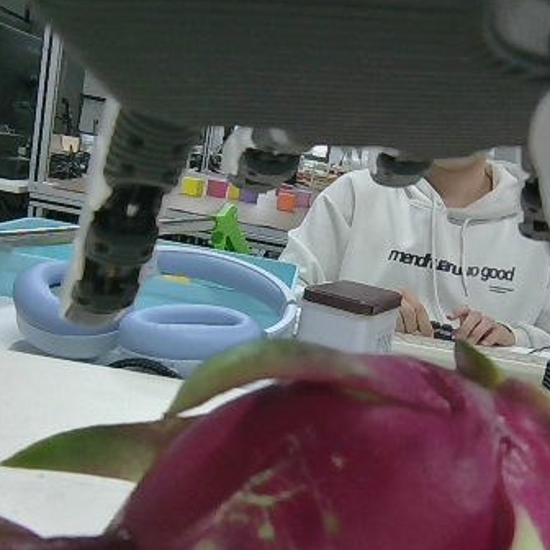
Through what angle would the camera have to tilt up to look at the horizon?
10 deg

